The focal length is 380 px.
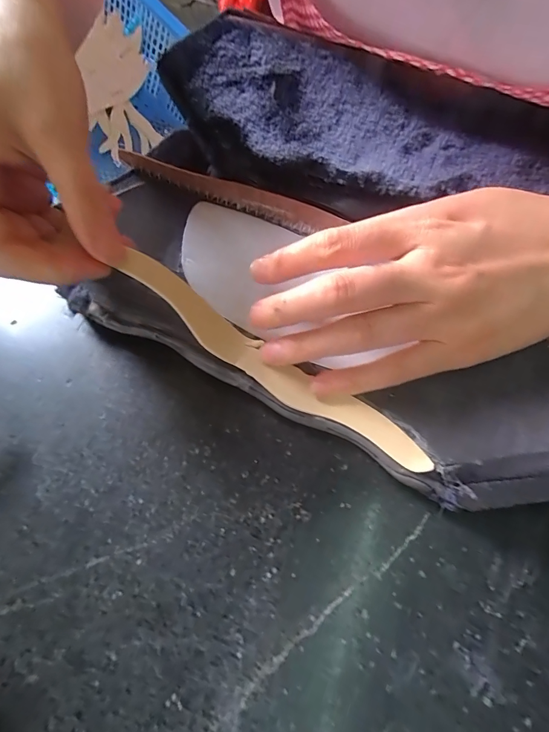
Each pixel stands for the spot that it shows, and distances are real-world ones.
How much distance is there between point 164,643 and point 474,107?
321mm

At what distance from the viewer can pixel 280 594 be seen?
16.3cm

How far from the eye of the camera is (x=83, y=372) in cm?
21.6

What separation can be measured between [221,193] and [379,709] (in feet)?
0.85

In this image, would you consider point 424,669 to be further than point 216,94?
No

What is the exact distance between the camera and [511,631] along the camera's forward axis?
6.03 inches

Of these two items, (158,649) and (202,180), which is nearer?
(158,649)

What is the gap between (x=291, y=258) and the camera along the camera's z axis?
185mm

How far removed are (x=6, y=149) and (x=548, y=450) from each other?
0.859 feet

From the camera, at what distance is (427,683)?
147mm

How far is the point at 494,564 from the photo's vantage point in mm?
163

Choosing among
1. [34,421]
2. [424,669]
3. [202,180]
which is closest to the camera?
[424,669]

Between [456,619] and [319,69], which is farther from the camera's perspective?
[319,69]

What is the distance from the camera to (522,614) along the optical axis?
0.15m

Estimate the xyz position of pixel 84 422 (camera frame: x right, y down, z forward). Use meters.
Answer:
(-0.102, 0.030, 0.202)

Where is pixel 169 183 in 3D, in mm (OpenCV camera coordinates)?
(-65, -112, 233)

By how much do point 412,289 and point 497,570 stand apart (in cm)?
12.6

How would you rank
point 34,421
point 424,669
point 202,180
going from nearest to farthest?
point 424,669 < point 34,421 < point 202,180

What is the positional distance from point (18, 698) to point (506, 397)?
0.796ft

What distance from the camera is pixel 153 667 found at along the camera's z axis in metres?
0.15

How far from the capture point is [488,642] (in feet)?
0.50

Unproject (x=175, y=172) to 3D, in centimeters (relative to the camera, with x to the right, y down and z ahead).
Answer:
(-5.9, -11.6, 22.5)
